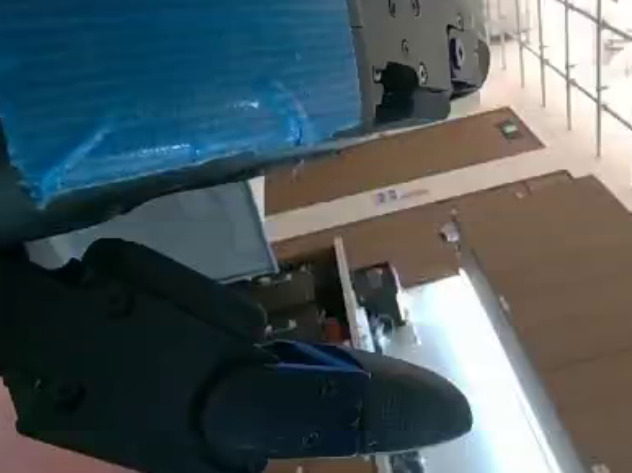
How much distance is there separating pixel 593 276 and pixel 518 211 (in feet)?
2.30

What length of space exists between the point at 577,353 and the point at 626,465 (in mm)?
578

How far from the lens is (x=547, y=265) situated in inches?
124.18

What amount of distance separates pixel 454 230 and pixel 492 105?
5.673 feet

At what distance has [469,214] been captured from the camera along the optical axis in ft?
12.03

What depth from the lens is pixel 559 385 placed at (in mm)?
2537

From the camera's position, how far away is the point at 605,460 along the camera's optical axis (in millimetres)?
2213

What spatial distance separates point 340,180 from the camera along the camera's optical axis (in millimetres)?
4472

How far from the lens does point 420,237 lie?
375.7cm

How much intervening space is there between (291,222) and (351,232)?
44.1cm

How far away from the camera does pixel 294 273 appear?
11.328 ft

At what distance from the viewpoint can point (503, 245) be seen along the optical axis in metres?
3.37

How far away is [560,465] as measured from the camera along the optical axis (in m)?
2.36

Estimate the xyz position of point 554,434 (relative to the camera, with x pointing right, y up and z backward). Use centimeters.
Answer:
(94.8, -79.0, -242.4)

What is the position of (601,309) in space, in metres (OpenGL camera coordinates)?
(1.316, -0.333, -2.823)

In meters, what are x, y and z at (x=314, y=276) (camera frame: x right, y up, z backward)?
(-0.003, -0.219, -3.472)
